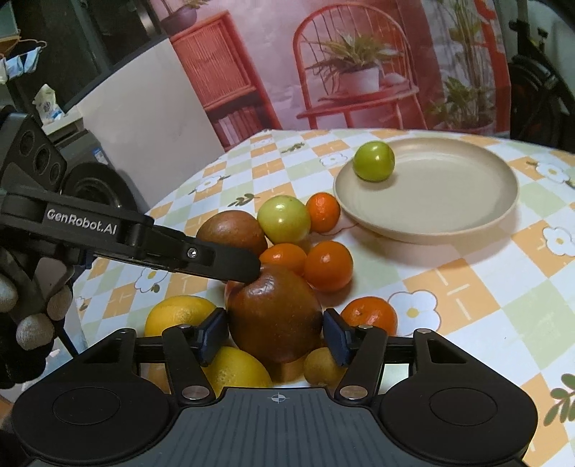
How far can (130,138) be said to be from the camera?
1.092 m

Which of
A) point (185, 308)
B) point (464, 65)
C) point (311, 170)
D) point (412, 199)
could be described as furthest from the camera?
point (464, 65)

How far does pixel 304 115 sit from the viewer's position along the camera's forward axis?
809 mm

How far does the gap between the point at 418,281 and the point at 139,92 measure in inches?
51.42

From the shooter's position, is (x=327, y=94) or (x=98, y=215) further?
(x=327, y=94)

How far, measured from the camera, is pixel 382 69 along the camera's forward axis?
69.1 cm

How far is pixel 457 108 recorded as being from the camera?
2.443 ft

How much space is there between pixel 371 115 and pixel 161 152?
95.1cm

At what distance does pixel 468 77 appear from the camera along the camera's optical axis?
65.3 centimetres

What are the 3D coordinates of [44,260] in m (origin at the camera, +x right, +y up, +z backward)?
(-0.136, -0.005, -0.114)

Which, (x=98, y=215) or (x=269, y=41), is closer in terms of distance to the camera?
(x=98, y=215)

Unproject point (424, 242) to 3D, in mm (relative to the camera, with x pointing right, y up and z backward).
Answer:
(115, 7, -185)

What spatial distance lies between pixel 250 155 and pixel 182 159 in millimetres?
813

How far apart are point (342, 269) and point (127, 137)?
131.7 centimetres

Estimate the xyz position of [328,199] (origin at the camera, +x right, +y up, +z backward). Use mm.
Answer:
(49, 47, -240)

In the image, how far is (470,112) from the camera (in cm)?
74.6

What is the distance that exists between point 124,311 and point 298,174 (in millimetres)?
297

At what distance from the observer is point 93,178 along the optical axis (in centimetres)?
97.6

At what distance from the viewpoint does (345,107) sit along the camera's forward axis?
78.7 cm

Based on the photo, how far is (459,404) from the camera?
0.139 ft

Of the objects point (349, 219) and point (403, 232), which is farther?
point (349, 219)

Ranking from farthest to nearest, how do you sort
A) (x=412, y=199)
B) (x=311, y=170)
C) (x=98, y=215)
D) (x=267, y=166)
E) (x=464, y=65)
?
(x=464, y=65)
(x=267, y=166)
(x=311, y=170)
(x=412, y=199)
(x=98, y=215)

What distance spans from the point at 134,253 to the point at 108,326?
24.0 centimetres
